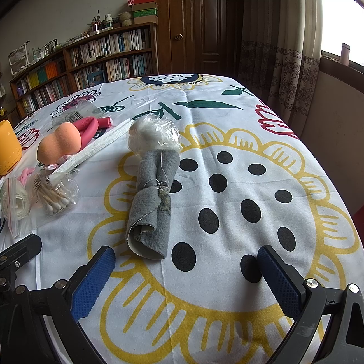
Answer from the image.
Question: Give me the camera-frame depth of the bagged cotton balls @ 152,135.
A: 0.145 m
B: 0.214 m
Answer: A: 0.145 m

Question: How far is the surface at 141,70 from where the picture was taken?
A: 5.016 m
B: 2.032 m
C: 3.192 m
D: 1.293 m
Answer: D: 1.293 m

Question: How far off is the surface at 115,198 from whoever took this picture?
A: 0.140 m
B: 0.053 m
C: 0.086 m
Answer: A: 0.140 m

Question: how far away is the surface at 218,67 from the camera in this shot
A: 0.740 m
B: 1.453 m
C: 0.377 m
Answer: B: 1.453 m

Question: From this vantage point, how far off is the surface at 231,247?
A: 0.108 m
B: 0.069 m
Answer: A: 0.108 m

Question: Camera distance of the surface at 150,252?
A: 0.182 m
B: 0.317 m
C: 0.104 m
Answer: C: 0.104 m

